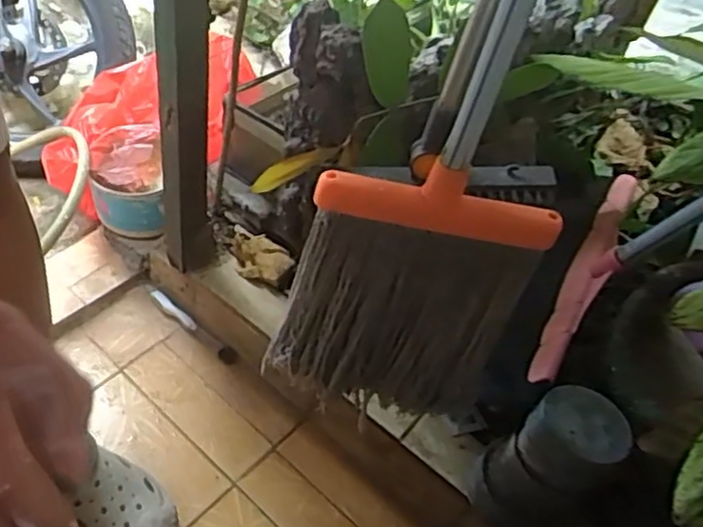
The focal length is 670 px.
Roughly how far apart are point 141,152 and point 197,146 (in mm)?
258

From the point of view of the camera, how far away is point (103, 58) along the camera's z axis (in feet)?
4.221

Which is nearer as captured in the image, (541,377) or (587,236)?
(541,377)

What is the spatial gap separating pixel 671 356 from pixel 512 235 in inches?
11.86

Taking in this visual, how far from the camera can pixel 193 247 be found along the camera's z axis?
99.1 centimetres

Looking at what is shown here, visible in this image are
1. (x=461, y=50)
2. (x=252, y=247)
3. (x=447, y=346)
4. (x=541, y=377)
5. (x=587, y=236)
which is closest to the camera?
(x=461, y=50)

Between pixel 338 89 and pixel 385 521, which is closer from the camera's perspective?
pixel 338 89

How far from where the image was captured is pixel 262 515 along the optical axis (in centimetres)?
88.3

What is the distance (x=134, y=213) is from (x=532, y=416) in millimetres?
643

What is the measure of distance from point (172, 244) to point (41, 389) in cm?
77.8

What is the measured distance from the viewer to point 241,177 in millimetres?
1067

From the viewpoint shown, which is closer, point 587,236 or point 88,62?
point 587,236

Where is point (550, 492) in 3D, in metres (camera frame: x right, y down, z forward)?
(0.214, 0.254, 0.776)

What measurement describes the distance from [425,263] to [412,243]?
26 mm

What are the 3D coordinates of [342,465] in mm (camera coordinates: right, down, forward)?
(-16, 293, 964)

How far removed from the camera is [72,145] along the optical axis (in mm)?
1080

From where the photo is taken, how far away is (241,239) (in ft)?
3.435

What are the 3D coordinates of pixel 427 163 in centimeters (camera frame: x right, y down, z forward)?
(6.2, -8.6, 60.5)

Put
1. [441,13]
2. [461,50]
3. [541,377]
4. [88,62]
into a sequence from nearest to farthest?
[461,50], [541,377], [441,13], [88,62]

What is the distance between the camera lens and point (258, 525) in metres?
0.874

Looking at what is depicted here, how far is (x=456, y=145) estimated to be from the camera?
55.5cm

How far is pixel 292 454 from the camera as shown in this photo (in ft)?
3.124

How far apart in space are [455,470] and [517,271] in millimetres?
356
